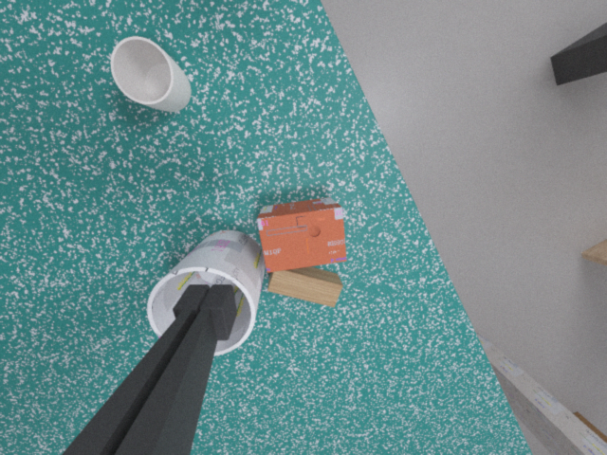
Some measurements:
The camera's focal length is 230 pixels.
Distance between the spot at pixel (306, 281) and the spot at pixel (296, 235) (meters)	0.072
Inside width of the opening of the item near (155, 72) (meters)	0.043
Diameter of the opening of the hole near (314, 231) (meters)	0.011
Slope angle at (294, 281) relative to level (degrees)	0
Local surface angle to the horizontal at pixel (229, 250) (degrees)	90
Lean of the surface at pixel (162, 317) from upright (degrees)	0
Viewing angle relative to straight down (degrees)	17
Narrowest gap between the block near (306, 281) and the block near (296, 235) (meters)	0.010
